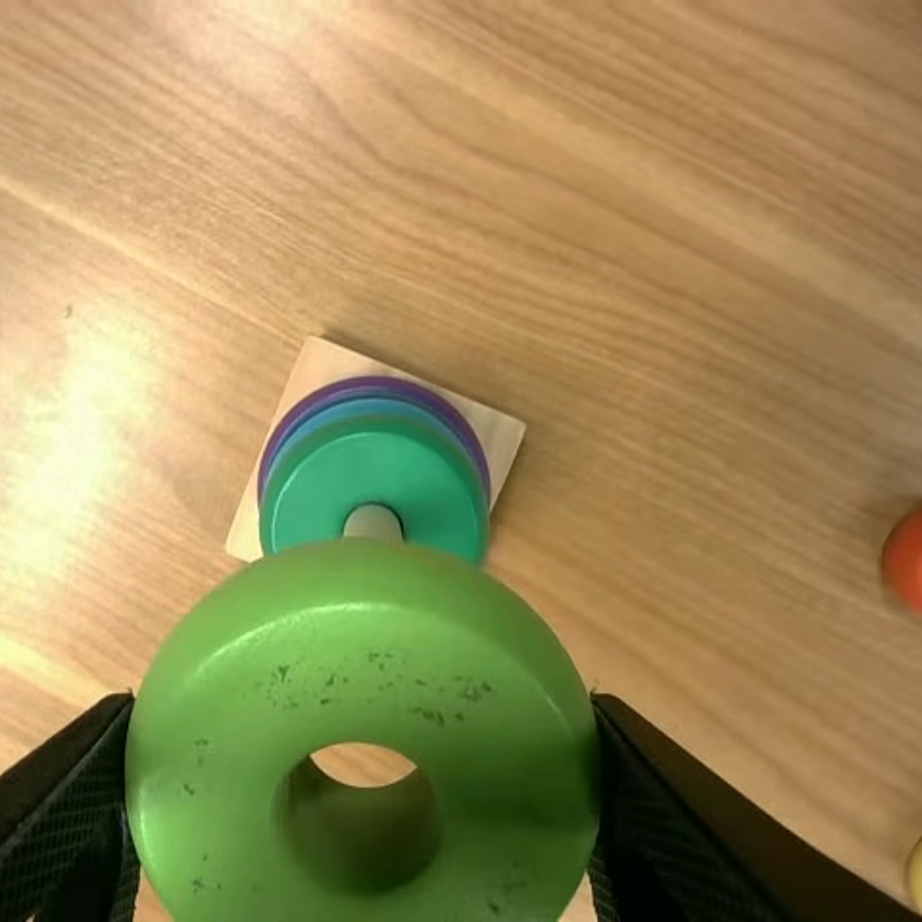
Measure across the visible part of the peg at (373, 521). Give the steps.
Real span: about 1.3 cm
Edge pixels: (346, 518), (399, 525)
Span in the image = sqrt((399 - 346)^2 + (525 - 518)^2) = 53 px
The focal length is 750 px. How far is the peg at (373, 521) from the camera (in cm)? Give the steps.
Depth = focal length * real span / span in the image = 750 * 1.3 / 53 = 18.4 cm
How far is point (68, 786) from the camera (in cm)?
7.1
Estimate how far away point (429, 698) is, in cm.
8.2
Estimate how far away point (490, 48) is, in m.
0.262
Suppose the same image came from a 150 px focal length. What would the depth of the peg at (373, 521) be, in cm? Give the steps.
Depth = focal length * real span / span in the image = 150 * 1.3 / 53 = 3.7 cm
